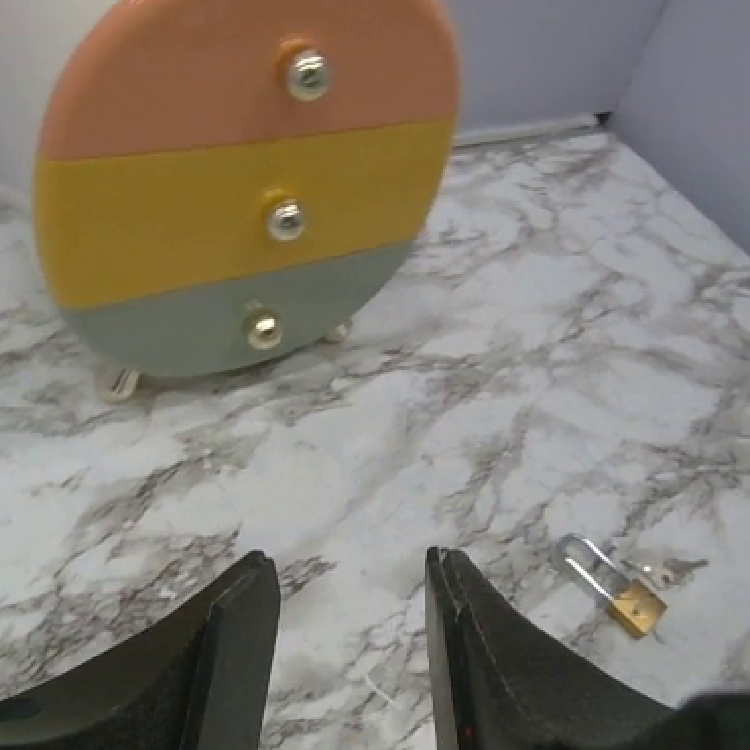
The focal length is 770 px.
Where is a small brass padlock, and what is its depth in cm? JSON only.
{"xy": [636, 607], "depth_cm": 45.7}
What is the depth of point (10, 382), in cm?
45.2
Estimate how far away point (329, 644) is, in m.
0.41
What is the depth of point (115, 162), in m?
0.32
